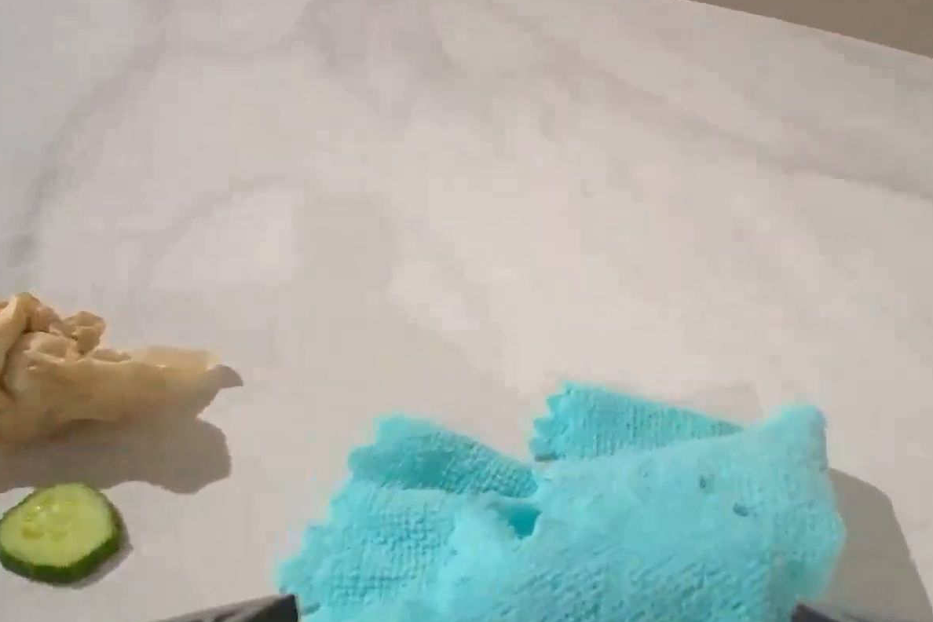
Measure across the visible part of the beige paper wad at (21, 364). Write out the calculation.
True span ≈ 3.9 cm
Opposite edges: (2, 299), (43, 440)
Apparent span = √((43 - 2)² + (440 - 299)²) = 147 px
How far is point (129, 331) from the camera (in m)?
0.237
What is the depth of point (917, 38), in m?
0.748
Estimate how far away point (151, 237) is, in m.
0.279
